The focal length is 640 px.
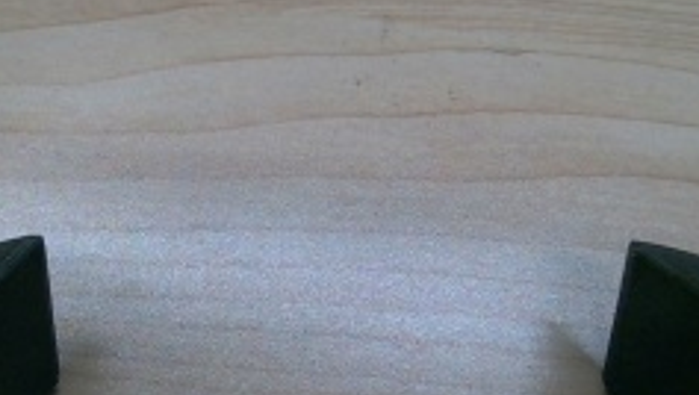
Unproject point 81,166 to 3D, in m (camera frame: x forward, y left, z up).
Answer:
(0.113, 0.049, 0.006)

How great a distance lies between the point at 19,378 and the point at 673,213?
110mm

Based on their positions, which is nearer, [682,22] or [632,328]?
[632,328]

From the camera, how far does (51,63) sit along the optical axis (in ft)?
0.41

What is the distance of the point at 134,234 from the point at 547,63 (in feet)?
0.29

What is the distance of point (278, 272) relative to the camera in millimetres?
107

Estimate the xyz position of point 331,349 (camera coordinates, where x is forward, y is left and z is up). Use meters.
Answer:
(0.101, 0.003, -0.024)

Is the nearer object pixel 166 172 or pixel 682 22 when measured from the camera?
pixel 166 172

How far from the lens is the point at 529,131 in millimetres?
127

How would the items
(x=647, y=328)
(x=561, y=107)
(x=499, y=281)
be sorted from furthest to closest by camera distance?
(x=561, y=107), (x=499, y=281), (x=647, y=328)

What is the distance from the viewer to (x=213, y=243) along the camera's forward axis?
0.11 m

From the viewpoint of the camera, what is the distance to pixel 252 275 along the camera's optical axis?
106 mm

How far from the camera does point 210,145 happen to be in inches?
4.65

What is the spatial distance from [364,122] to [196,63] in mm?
36

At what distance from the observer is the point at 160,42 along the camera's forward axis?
0.424 ft

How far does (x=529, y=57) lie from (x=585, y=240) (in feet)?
0.14

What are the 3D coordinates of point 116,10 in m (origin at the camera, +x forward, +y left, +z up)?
(0.133, 0.050, 0.040)

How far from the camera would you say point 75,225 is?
0.351ft

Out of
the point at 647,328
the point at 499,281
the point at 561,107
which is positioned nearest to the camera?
the point at 647,328

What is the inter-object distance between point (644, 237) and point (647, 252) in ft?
0.12

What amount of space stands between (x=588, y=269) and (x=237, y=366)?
0.06 m

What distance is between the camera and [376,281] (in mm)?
108

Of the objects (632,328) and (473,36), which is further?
(473,36)
